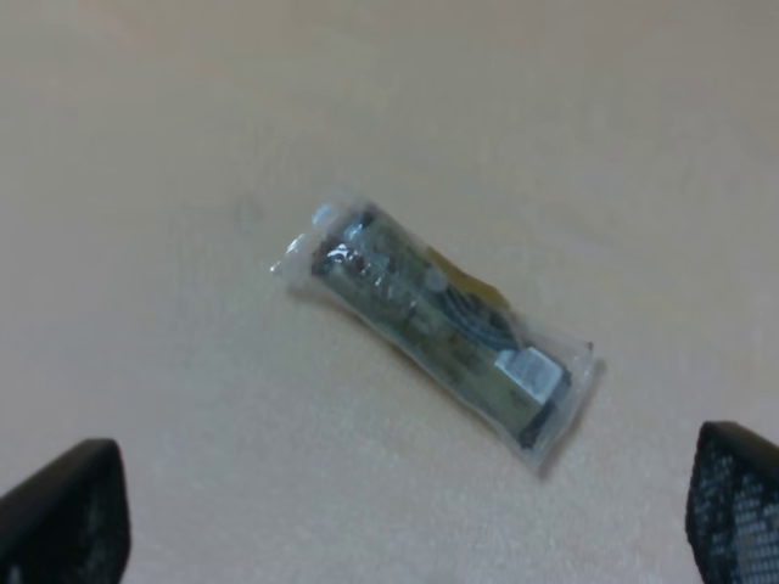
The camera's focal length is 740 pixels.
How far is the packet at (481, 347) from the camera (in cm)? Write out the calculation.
Real size ≈ 13.6 cm
Edge pixels: (310, 222), (576, 417)
Apparent size = √((576 − 310)² + (417 − 222)²) = 330 px
Depth = focal length × real size / apparent size = 740 × 13.6 / 330 = 30.5 cm
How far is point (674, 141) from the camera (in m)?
0.342
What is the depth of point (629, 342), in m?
0.324
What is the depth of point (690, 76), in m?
0.348
